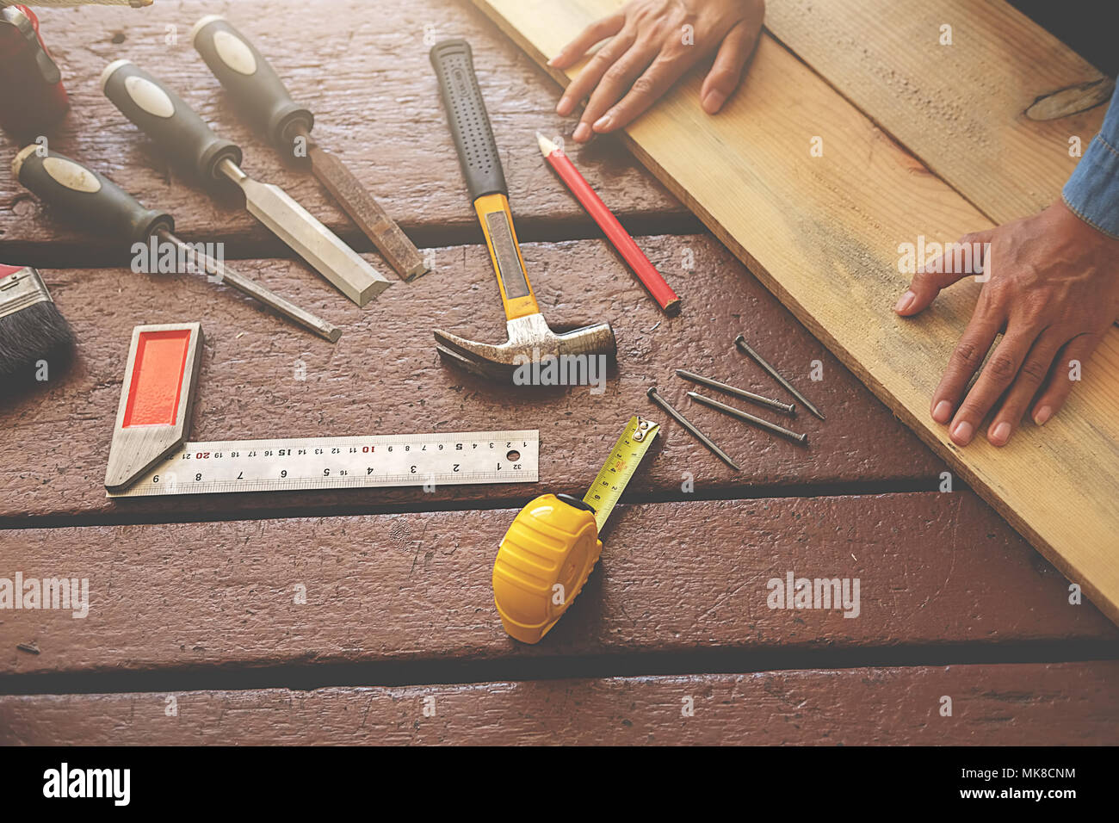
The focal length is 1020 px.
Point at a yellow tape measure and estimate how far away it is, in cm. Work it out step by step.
Position in the image: (560, 542)
Edges: (504, 629), (646, 421)
Size in the image = sqrt((646 - 504)^2 + (629 - 421)^2) = 252 px
Physical size: about 12.8 cm
Depth = focal length * physical size / size in the image = 1020 * 12.8 / 252 = 51.8 cm
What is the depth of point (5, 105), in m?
0.68
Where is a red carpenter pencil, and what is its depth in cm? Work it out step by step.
Position in the image: (610, 226)
Edges: (538, 133), (675, 309)
Size in the image = sqrt((675 - 538)^2 + (309 - 133)^2) = 223 px
Physical size: about 14.4 cm
Depth = focal length * physical size / size in the image = 1020 * 14.4 / 223 = 65.9 cm
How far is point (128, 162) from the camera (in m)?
0.69
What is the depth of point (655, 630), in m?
0.56
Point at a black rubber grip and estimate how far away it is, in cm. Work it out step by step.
Position in the image: (468, 119)
Edges: (446, 40), (489, 194)
Size in the image = sqrt((489 - 446)^2 + (194 - 40)^2) = 160 px
Physical size: about 10.9 cm
Depth = focal length * physical size / size in the image = 1020 * 10.9 / 160 = 69.5 cm
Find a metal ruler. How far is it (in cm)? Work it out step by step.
Position in the image: (343, 462)
Edges: (112, 492), (538, 453)
Size in the image = sqrt((538 - 112)^2 + (492 - 453)^2) = 428 px
Physical size: about 25.1 cm
Depth = focal length * physical size / size in the image = 1020 * 25.1 / 428 = 59.8 cm
